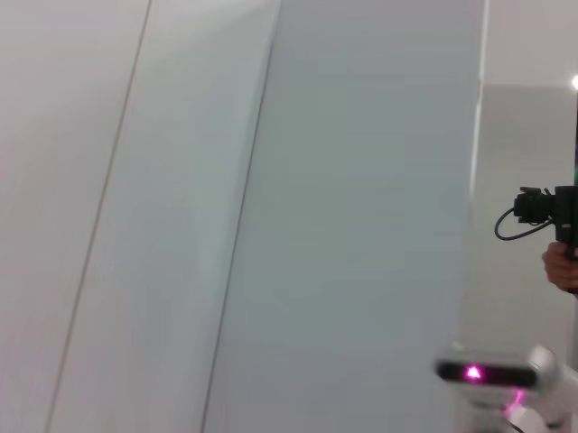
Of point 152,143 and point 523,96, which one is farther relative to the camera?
point 523,96

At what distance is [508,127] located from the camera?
2072mm

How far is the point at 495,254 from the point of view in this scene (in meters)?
1.957

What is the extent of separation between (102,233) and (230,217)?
13.72 inches

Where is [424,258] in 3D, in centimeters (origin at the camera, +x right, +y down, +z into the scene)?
(22.7, 6.3, 89.0)

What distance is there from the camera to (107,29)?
617 millimetres

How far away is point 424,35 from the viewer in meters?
1.001

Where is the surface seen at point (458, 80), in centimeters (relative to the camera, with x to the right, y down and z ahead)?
(30.3, -24.1, 96.0)

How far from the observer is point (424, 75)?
0.978 meters

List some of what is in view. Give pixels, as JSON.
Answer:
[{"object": "stand", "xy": [542, 207]}]

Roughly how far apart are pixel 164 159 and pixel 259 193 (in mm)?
278

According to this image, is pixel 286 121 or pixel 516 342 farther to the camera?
pixel 516 342

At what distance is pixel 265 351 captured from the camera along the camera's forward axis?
0.912 meters

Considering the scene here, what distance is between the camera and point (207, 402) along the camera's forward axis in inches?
35.86

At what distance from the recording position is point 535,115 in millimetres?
2059

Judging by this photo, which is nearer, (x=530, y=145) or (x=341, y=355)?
(x=341, y=355)

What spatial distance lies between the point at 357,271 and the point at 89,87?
51.0cm

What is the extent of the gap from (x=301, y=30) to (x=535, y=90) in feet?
4.483
